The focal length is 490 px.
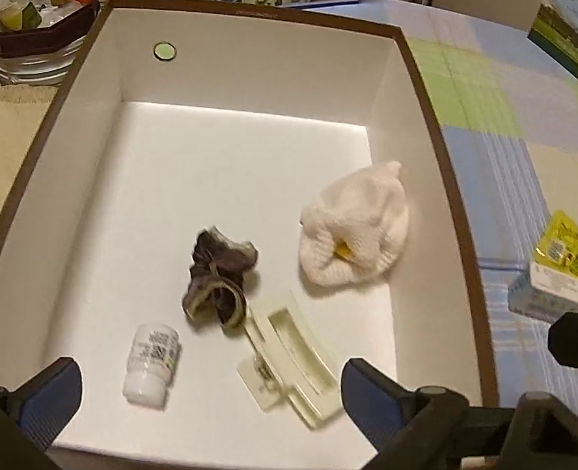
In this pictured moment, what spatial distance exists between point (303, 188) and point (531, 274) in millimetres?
200

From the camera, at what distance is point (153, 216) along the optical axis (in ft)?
1.179

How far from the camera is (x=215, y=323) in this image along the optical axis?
0.316 m

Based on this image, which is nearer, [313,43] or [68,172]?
[68,172]

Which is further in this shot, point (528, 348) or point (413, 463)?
point (528, 348)

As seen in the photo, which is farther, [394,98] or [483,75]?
[483,75]

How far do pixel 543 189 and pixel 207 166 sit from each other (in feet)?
1.129

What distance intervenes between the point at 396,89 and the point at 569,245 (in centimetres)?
22.5

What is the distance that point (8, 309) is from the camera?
215 millimetres

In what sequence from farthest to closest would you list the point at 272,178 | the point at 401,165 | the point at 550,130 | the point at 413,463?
the point at 550,130, the point at 272,178, the point at 401,165, the point at 413,463

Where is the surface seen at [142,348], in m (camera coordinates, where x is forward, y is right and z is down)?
(0.269, -0.085, 0.067)

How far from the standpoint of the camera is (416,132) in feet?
1.075

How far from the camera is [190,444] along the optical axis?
26.7 cm

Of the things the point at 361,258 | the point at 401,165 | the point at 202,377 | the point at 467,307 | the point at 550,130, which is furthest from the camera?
the point at 550,130

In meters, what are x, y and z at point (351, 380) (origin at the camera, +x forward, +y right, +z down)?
(0.133, 0.019, 0.041)

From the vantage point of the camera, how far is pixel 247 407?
0.942ft

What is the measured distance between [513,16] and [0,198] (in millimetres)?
1130

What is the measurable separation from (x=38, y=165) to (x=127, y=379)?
0.134 meters

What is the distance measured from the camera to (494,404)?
0.197 meters

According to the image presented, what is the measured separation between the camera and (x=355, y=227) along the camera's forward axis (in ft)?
1.033

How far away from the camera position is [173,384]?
0.287 meters

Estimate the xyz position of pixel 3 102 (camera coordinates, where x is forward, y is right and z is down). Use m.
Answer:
(0.790, -0.539, -0.262)
